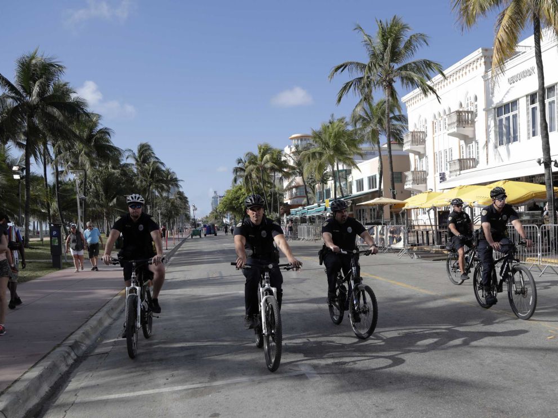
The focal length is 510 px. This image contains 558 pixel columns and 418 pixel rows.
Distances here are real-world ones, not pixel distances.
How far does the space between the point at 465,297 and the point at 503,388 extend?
5084mm

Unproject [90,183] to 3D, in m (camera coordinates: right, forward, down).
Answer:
(-20.28, 55.12, -2.76)

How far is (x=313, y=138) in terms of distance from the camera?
46.0m

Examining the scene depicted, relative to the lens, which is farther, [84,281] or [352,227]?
[84,281]

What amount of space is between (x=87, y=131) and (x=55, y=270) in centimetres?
2710

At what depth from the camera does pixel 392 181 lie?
27546 millimetres

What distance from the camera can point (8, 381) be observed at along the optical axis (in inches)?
195

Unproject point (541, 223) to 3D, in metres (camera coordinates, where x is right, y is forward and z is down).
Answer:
(9.83, 19.31, 0.54)

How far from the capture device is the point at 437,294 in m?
9.93

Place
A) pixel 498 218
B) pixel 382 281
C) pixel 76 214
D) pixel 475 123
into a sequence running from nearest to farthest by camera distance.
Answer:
1. pixel 498 218
2. pixel 382 281
3. pixel 475 123
4. pixel 76 214

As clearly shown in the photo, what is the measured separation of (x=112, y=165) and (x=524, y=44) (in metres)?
41.4

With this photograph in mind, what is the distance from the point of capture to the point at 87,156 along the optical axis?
41.5 meters

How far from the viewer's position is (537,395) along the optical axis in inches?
167

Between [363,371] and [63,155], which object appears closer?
[363,371]

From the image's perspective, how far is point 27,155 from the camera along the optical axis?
1109 inches

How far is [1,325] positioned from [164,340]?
2351 mm

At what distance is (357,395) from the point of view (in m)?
4.40

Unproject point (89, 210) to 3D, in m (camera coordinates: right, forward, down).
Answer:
(-20.25, 54.87, 0.15)

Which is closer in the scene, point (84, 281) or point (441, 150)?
point (84, 281)

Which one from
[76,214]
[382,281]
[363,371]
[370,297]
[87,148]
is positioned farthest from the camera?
[76,214]

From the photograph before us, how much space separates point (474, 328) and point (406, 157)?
4187 centimetres

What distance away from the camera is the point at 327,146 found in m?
44.5

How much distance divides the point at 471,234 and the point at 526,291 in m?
4.07
